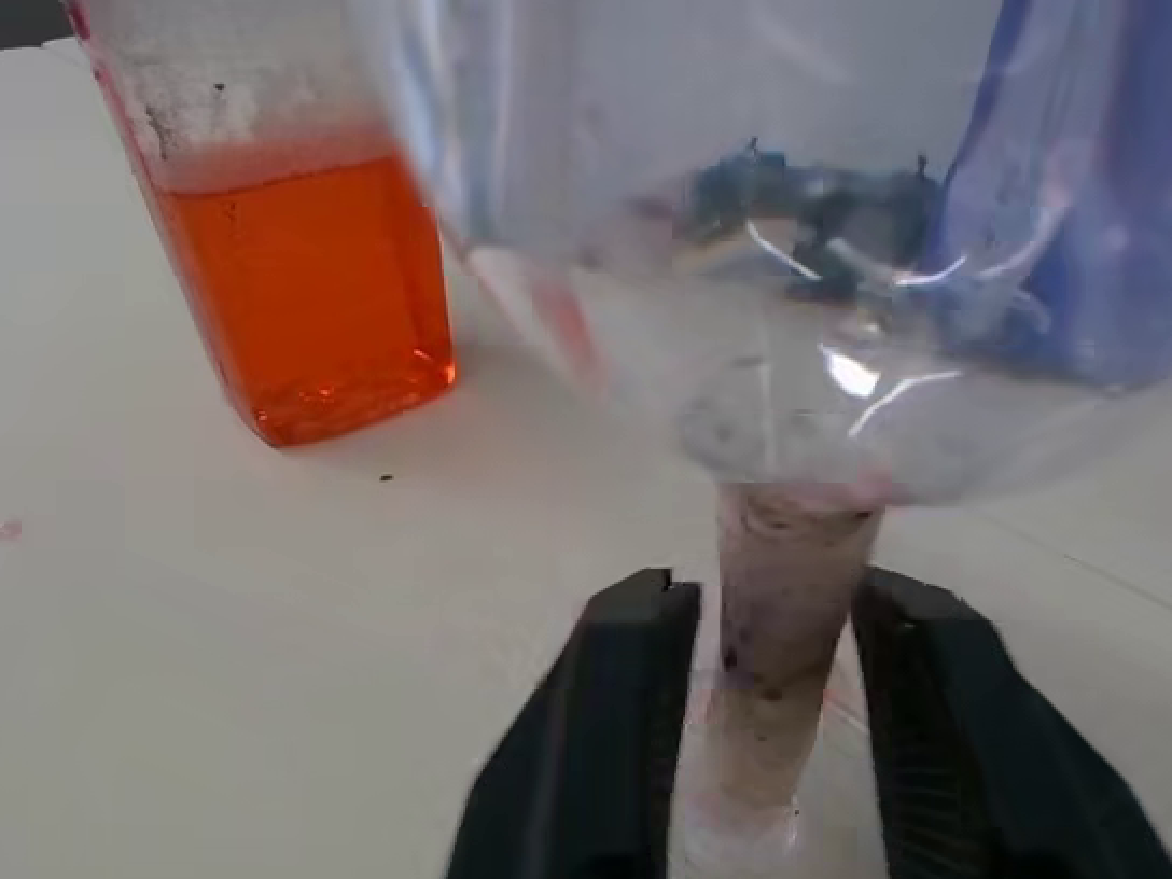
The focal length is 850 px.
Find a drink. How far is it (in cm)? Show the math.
Pixel: (313, 281)
Edge pixels: (282, 180), (363, 423)
Size in pixels = sqrt((363 - 282)**2 + (423 - 180)**2) = 256 px
Actual size ~ 6.1 cm
Depth = focal length * actual size / size in pixels = 850 * 6.1 / 256 = 20.3 cm
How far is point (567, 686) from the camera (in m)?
0.071
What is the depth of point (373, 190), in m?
0.190
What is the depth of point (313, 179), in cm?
18.2
